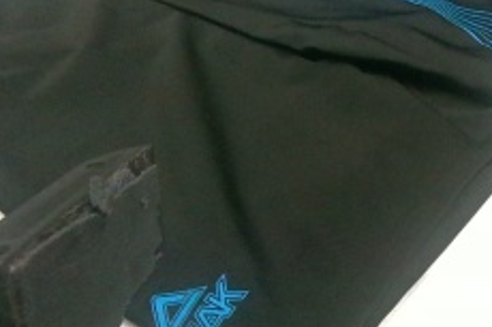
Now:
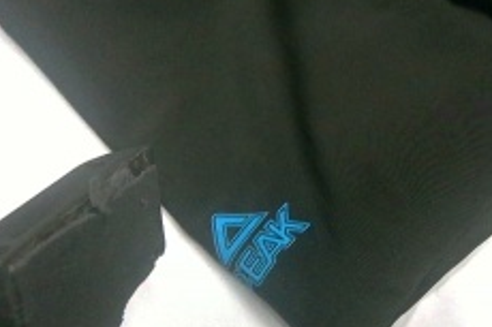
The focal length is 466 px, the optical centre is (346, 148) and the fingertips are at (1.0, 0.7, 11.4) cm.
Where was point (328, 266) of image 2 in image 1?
out of view
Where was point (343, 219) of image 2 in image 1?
[280, 281]
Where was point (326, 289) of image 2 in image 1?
out of view
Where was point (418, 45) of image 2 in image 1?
[334, 112]
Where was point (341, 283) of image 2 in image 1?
out of view
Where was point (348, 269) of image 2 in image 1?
out of view
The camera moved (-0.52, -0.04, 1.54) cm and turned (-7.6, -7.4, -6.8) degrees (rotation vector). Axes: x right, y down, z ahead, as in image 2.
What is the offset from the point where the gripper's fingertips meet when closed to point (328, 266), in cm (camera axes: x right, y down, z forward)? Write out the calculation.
In image 1: out of view, so can't triangulate
Estimated depth: about 15.3 cm
Right of the camera = (x - centre x) * depth / focal length = (328 - 346) * 15.3 / 466 = -0.6 cm
Down from the camera = (y - centre y) * depth / focal length = (266 - 148) * 15.3 / 466 = 3.9 cm
From the fingertips = (right, down, depth) - fingertips = (-0.6, 3.9, 15.3) - (1.0, 0.7, 11.4) = (-1.6, 3.2, 3.9) cm
Would closing now pinch that exact spot? no
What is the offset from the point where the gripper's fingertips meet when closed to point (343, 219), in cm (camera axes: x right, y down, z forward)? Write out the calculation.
In image 1: (280, 281)
Lens distortion: small
Without the rotation = (280, 281) rotated by (7.6, 7.4, 6.8) degrees = (330, 210)
Disparity in x = 330 - 343 = -13 px
Pixels from centre = 330 - 346 = -16 px
Depth = (focal length * move right - pixels from centre * move ahead) / disparity = (466 * (-0.52) - (-16) * 1.54) / (-13) = (-242.32 - (-24.64)) / (-13) = -217.68 / (-13) = 16.7 cm
Right of the camera = (x - centre x) * depth / focal length = (343 - 346) * 16.7 / 466 = -0.1 cm
Down from the camera = (y - centre y) * depth / focal length = (219 - 148) * 16.7 / 466 = 2.5 cm
From the fingertips = (right, down, depth) - fingertips = (-0.1, 2.5, 16.7) - (1.0, 0.7, 11.4) = (-1.1, 1.8, 5.3) cm
Would closing now pinch that exact spot? no
